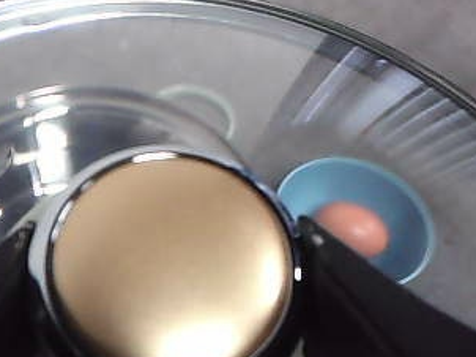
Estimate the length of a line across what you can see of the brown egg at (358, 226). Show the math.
Physical size: about 5.6 cm
Endpoints: (325, 205), (387, 246)
Size in pixels = sqrt((387 - 325)^2 + (246 - 205)^2) = 74 px
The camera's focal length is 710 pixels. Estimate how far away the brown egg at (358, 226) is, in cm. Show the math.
Distance from the camera = focal length * physical size / size in pixels = 710 * 5.6 / 74 = 53.7 cm
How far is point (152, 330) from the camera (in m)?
0.097
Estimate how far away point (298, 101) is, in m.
0.228
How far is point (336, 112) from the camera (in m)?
0.225
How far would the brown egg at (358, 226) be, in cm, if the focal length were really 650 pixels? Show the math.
Distance from the camera = focal length * physical size / size in pixels = 650 * 5.6 / 74 = 49.2 cm
